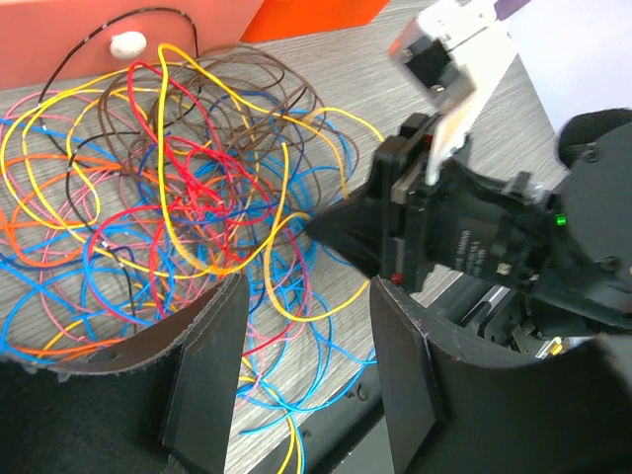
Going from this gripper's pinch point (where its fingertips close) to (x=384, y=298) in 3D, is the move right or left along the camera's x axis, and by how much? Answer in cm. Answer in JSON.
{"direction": "right", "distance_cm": 2.4}

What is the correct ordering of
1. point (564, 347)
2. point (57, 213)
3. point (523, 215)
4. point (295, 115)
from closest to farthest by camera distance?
point (523, 215) → point (57, 213) → point (295, 115) → point (564, 347)

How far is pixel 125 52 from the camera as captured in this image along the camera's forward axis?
230 mm

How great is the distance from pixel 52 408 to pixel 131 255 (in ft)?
0.684

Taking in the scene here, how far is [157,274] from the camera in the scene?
0.238 meters

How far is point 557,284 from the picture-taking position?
18.2 cm

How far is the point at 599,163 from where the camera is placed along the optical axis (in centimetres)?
11.9

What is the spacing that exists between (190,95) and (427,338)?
239mm

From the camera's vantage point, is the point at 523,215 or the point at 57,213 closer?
the point at 523,215

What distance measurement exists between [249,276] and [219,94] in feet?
0.456

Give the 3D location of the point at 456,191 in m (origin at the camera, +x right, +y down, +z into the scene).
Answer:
(0.073, -0.025, 0.202)

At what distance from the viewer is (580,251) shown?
121 mm

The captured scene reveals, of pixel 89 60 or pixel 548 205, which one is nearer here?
pixel 548 205

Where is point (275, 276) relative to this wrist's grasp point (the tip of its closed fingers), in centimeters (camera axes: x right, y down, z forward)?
(-2.7, 0.9, 13.3)

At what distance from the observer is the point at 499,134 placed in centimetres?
48.8

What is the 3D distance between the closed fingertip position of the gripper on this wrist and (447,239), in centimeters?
9.4

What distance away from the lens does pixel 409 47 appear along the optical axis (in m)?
0.163

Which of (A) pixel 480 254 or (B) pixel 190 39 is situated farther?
(B) pixel 190 39

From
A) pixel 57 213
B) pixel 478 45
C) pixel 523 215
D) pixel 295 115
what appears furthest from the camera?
pixel 295 115

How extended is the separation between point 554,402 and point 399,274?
0.189 m

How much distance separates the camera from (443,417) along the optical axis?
68 mm

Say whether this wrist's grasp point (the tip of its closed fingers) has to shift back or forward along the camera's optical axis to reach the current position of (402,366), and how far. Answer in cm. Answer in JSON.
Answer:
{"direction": "back", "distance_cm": 5.1}

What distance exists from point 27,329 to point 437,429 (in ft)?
0.721

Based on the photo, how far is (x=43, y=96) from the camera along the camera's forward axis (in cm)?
22.9

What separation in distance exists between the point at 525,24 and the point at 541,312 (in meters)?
0.443

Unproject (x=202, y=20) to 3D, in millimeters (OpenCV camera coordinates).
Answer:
(-74, -142, 249)

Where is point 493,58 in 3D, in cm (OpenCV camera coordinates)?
(7.4, -7.6, 16.2)
